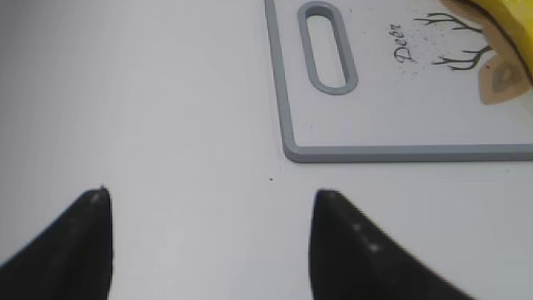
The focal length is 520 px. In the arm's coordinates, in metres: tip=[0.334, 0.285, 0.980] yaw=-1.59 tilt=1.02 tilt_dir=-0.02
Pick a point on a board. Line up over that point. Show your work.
Board: pixel (369, 144)
Going straight down, the gripper lands: below the picture
Gap right in the picture ≈ 0.123 m
Gap up in the picture ≈ 0.161 m
Picture right, in the arm's axes = (cos(yaw), sin(yaw)) = (cos(-1.59), sin(-1.59)) = (-0.019, -1.000)
Picture up, in the arm's axes = (-sin(yaw), cos(yaw)) = (1.000, -0.019)
Move = gap right * picture right + gap up * picture up = 0.123 * (-0.019, -1.000) + 0.161 * (1.000, -0.019) = (0.159, -0.126) m
Target = tip + move = (0.334, 0.285) + (0.159, -0.126) = (0.493, 0.159) m
Length of the move = sqrt(0.159^2 + (-0.126)^2) = 0.203 m
Already lined up (within 0.02 m)? 0.203 >= 0.02, so no
